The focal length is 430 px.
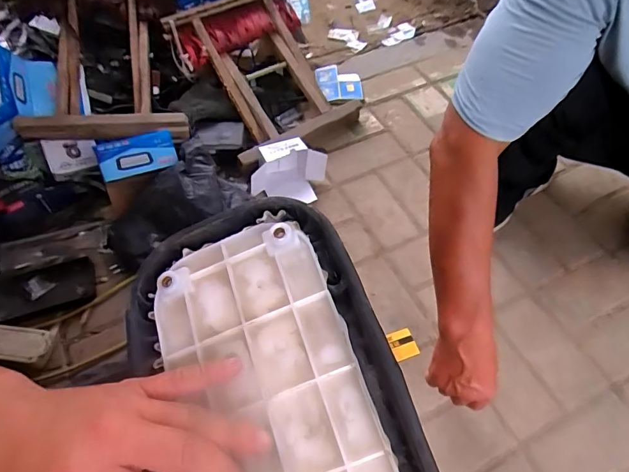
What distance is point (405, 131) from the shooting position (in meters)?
1.062

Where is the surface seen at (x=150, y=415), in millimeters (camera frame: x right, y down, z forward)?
(-90, 98, 233)

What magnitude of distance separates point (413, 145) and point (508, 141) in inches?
20.44

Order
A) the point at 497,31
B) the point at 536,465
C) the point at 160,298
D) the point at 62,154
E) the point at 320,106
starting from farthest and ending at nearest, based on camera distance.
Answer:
the point at 320,106 > the point at 62,154 > the point at 536,465 > the point at 497,31 > the point at 160,298

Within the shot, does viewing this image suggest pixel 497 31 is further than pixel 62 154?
No

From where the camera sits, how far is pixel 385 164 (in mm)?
1012

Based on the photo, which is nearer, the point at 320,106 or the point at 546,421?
the point at 546,421

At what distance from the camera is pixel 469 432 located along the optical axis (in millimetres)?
656

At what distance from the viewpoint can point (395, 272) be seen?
0.833m

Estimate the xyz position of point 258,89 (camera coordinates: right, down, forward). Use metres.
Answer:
(-0.139, -0.359, 1.074)

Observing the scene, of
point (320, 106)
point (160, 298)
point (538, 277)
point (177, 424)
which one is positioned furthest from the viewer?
point (320, 106)

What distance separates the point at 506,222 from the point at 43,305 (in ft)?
3.008

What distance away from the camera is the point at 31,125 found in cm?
85.1

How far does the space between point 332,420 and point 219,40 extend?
0.997 m

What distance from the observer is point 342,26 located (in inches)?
56.01

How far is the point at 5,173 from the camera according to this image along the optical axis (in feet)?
2.967

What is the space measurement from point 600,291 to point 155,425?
2.729 feet

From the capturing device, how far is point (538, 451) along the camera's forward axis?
0.638 metres

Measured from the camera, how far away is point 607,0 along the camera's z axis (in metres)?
0.444

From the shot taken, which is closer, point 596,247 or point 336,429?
point 336,429

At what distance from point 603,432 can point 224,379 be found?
2.191ft

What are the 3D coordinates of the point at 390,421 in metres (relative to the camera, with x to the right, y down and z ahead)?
(0.043, 0.106, 0.242)

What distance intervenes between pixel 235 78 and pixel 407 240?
54.9 centimetres
